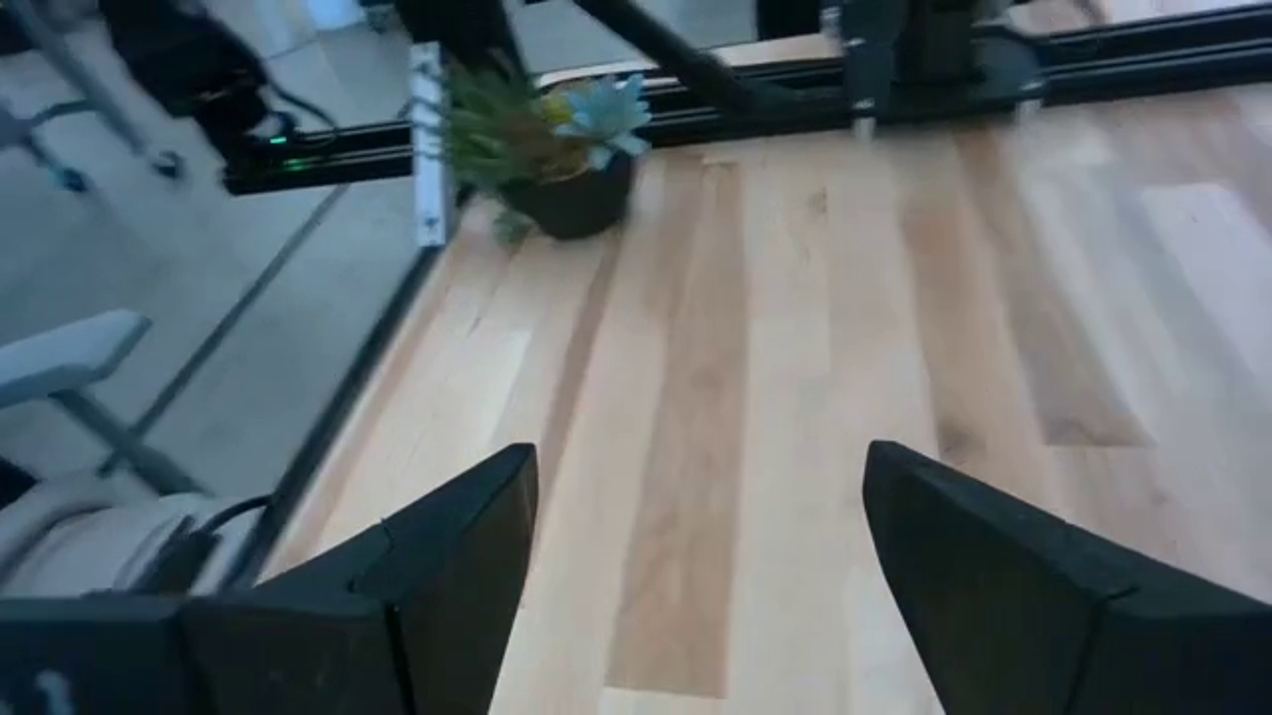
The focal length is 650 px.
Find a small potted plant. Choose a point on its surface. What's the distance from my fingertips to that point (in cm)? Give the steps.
Where the fingertips would meet: pixel (707, 471), depth ≈ 10.9 cm
Small potted plant: pixel (541, 147), depth ≈ 39.3 cm
Ahead = object depth - fingertip depth = 39.3 - 10.9 = 28.4 cm
Right of the fingertips ≈ -7.4 cm
Down from the fingertips ≈ -14.9 cm
Total distance = sqrt(ahead^2 + right^2 + down^2) = sqrt(28.4^2 + (-7.4)^2 + (-14.9)^2) = 32.9 cm
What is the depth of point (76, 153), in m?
3.252
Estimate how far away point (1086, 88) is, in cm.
43.8
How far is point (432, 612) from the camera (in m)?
0.066
